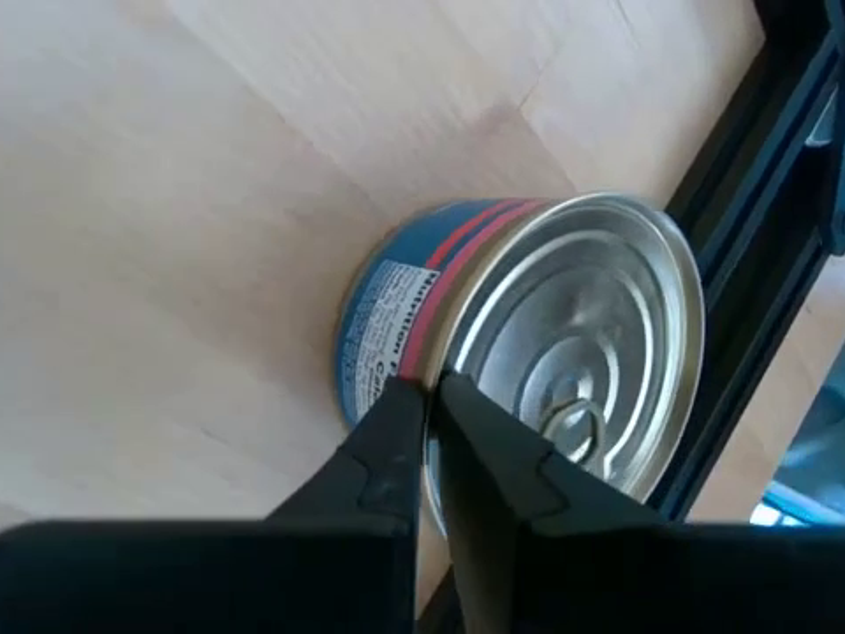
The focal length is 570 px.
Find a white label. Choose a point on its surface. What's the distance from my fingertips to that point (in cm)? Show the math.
Where the fingertips would meet: at (423, 413), depth ≈ 10.9 cm
White label: at (402, 280), depth ≈ 11.9 cm
Ahead = object depth − fingertip depth = 11.9 − 10.9 = 1.0 cm
Right of the fingertips ≈ -0.4 cm
Down from the fingertips ≈ -2.6 cm
Total distance = √(ahead² + right² + down²) = √(1.0² + (-0.4)² + (-2.6)²) = 2.8 cm
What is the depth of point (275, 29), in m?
0.108
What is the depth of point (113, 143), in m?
0.100
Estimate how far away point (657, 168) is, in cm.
17.1
